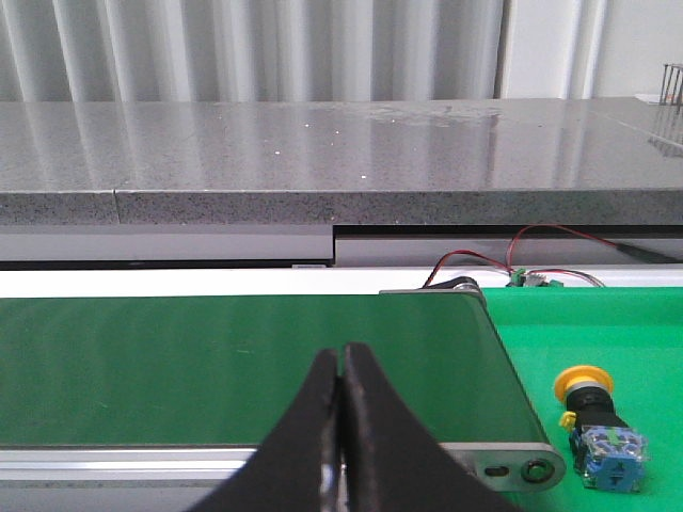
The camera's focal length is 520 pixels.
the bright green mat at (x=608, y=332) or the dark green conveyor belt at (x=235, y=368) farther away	bright green mat
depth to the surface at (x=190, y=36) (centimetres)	109
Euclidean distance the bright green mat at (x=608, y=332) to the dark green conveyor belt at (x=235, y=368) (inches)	13
